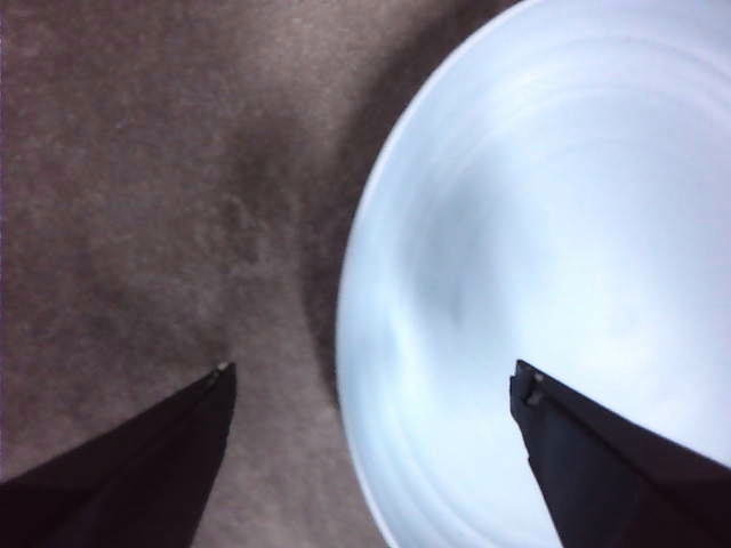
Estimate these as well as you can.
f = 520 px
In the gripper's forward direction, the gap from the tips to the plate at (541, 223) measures 4.2 cm.
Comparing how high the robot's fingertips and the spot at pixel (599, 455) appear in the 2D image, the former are higher.
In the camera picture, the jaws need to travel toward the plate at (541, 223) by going up.
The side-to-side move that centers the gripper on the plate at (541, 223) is 5.2 cm right.
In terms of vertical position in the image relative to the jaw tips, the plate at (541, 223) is further up.
